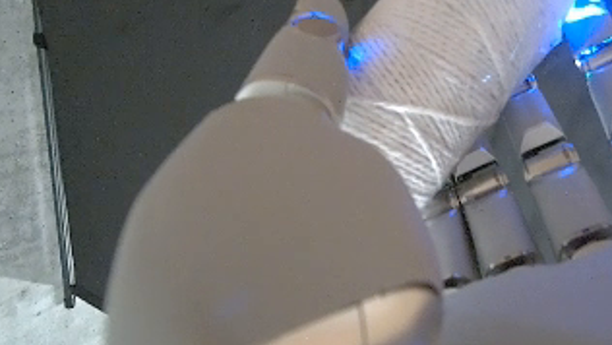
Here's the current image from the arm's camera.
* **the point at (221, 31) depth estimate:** 72.1 cm.
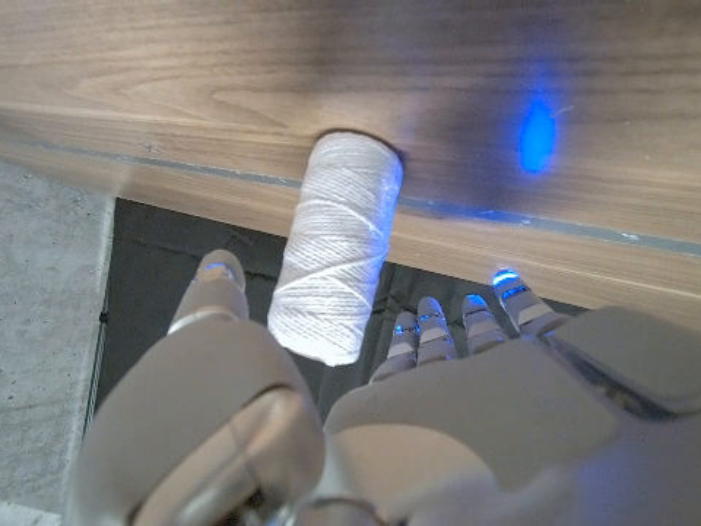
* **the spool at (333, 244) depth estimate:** 14.5 cm.
